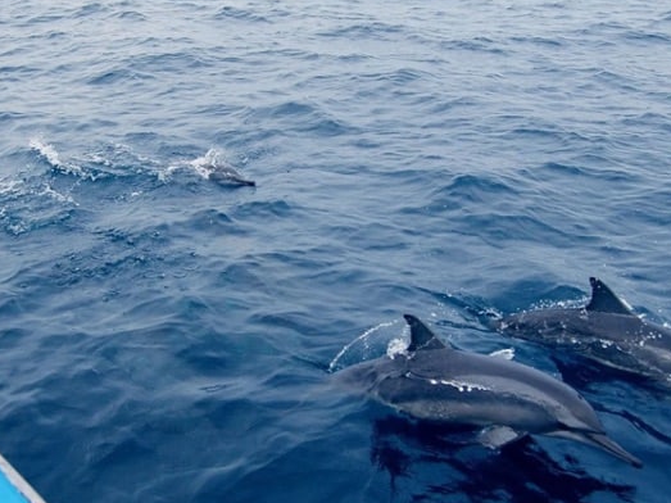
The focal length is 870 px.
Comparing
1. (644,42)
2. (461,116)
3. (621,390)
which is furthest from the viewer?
(644,42)

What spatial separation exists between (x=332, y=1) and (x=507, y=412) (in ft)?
69.6

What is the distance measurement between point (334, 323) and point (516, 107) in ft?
32.5

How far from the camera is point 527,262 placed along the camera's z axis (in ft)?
38.7

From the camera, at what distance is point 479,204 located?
1360 cm

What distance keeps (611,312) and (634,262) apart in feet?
9.25

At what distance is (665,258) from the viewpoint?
1211cm

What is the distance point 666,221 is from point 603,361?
4.82m

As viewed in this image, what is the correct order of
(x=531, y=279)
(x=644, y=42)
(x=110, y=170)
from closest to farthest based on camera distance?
(x=531, y=279) < (x=110, y=170) < (x=644, y=42)

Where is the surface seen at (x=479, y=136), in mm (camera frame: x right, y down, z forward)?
(2691, -2159, 16605)

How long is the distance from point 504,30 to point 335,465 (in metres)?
18.4

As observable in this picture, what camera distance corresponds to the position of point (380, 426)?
8106 millimetres

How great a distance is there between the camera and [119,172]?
1375 cm

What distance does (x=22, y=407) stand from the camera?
26.6 feet

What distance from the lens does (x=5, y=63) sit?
21.3m

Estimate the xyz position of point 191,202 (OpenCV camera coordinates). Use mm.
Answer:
(-2143, -736, 12855)

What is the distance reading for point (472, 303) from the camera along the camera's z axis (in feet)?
34.6

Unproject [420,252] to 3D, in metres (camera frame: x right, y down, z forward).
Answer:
(1.14, 0.01, 11.89)

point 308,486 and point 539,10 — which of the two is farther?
point 539,10

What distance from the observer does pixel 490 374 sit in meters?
7.93

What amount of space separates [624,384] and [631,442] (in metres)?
1.05

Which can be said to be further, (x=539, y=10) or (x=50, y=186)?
(x=539, y=10)

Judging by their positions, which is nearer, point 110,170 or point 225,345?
point 225,345
